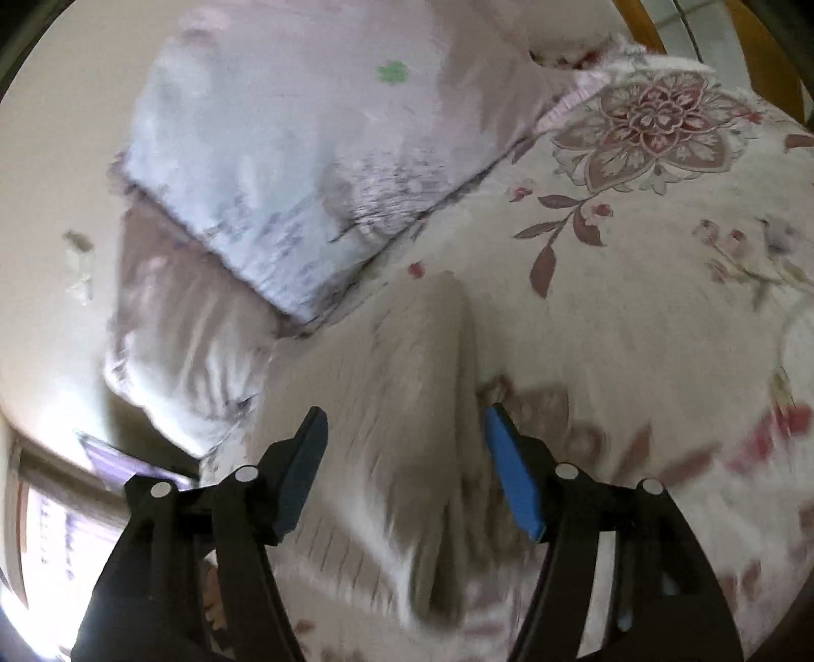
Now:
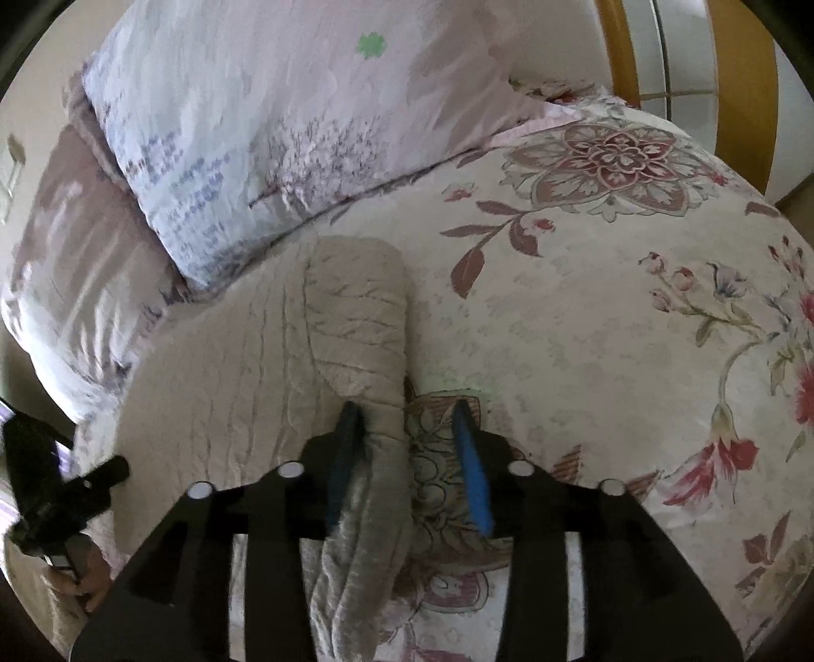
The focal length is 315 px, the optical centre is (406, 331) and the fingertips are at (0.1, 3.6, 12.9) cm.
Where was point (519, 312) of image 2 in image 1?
[592, 305]
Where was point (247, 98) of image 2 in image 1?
[300, 151]
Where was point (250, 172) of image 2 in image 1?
[325, 214]
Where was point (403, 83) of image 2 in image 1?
[437, 100]
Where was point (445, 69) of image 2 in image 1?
[469, 73]
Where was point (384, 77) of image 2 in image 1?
[417, 99]
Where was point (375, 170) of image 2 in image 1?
[440, 184]
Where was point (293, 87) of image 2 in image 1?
[337, 132]
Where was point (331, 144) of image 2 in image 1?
[392, 172]
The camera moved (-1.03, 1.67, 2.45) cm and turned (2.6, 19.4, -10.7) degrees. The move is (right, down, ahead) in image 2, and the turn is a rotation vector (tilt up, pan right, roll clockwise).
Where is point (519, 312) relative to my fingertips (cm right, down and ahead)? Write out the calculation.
Match in image 1: (592, 305)
Lens distortion: too large to triangulate
Depth ≈ 15.0 cm
Right of the camera ≈ 5.6 cm
Down from the camera ≈ -0.9 cm
Offset = (right, down, depth) - fingertips = (5.6, -0.9, 15.0) - (0.1, 3.6, 12.9) = (5.5, -4.5, 2.1) cm
If I closed now, would that point be between the fingertips? no
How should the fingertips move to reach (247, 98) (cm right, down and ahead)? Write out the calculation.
Match in image 1: (300, 151)
Lens distortion: too large to triangulate
Depth ≈ 17.5 cm
Right of the camera ≈ -12.8 cm
Down from the camera ≈ -18.6 cm
Offset = (right, down, depth) - fingertips = (-12.8, -18.6, 17.5) - (0.1, 3.6, 12.9) = (-12.9, -22.2, 4.6) cm
If I closed now, would that point be between the fingertips? no
